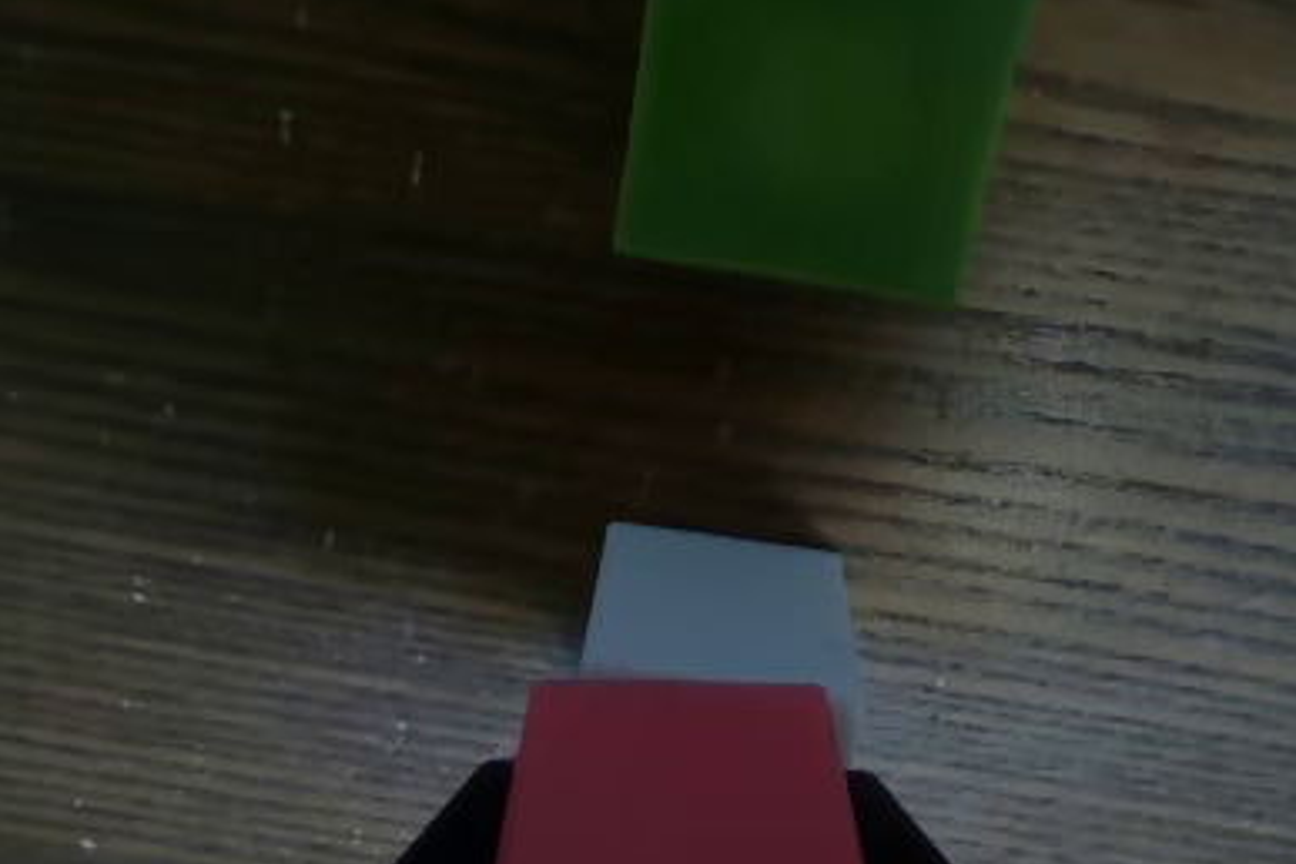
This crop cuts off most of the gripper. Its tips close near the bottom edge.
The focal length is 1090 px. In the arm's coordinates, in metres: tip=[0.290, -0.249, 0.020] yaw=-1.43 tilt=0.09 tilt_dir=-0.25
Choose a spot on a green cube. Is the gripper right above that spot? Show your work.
Green cube: pixel (828, 78)
Spot straight below the gripper: (673, 637)
Offset right in the picture ≈ 0.012 m
Offset up in the picture ≈ 0.063 m
Picture right, in the arm's axes = (cos(yaw), sin(yaw)) = (cos(-1.43), sin(-1.43)) = (0.140, -0.990)
Picture up, in the arm's axes = (-sin(yaw), cos(yaw)) = (0.990, 0.140)
Move = offset right × picture right + offset up × picture up = 0.012 × (0.140, -0.990) + 0.063 × (0.990, 0.140) = (0.064, -0.003) m
Goal = tip + move = (0.290, -0.249) + (0.064, -0.003) = (0.354, -0.252) m
Length of the move = √(0.064² + (-0.003)²) = 0.064 m
Lined up (within 0.02 m)? 0.064 ≥ 0.02, so no
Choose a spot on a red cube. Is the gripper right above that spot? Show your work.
Red cube: pixel (684, 828)
Spot straight below the gripper: (673, 637)
Offset right in the picture ≈ 0.002 m
Offset up in the picture ≈ 0.013 m (measured in the arm's xy plane; from this camera angle, the point appears below the landing spot)
Picture right, in the arm's axes = (cos(yaw), sin(yaw)) = (cos(-1.43), sin(-1.43)) = (0.140, -0.990)
Picture up, in the arm's axes = (-sin(yaw), cos(yaw)) = (0.990, 0.140)
Move = offset right × picture right + offset up × picture up = 0.002 × (0.140, -0.990) + 0.013 × (0.990, 0.140) = (0.013, 0.000) m
Goal = tip + move = (0.290, -0.249) + (0.013, 0.000) = (0.303, -0.249) m
Length of the move = √(0.013² + 0.000²) = 0.013 m
Lined up (within 0.02 m)? 0.013 < 0.02, so yes
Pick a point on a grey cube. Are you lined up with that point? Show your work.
Grey cube: pixel (728, 634)
Spot straight below the gripper: (673, 637)
Offset right in the picture ≈ 0.006 m
Offset up in the picture ≈ 0.011 m
Picture right, in the arm's axes = (cos(yaw), sin(yaw)) = (cos(-1.43), sin(-1.43)) = (0.140, -0.990)
Picture up, in the arm's axes = (-sin(yaw), cos(yaw)) = (0.990, 0.140)
Move = offset right × picture right + offset up × picture up = 0.006 × (0.140, -0.990) + 0.011 × (0.990, 0.140) = (0.012, -0.004) m
Goal = tip + move = (0.290, -0.249) + (0.012, -0.004) = (0.302, -0.253) m
Length of the move = √(0.012² + (-0.004)²) = 0.013 m
Lined up (within 0.02 m)? 0.013 < 0.02, so yes
